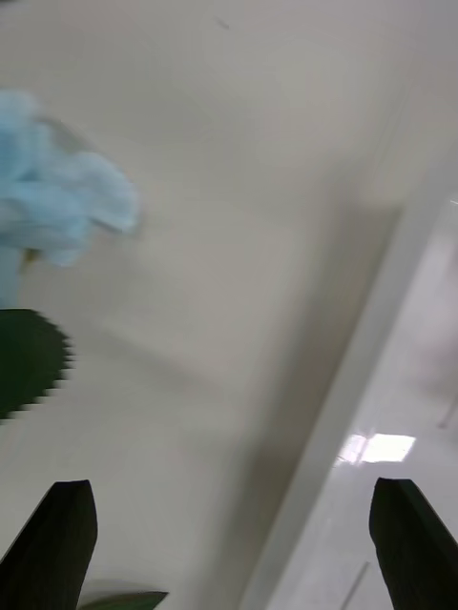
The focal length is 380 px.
point (x=412, y=323) distance from viewpoint:
18.2 cm
far object point (x=295, y=461) vs point (x=38, y=28):
Point (x=295, y=461)
farthest of point (x=21, y=51) and point (x=310, y=562):
Point (x=310, y=562)
distance from point (x=412, y=323) to point (x=38, y=28):
20.0 cm
point (x=196, y=375) depth:
18.8 cm
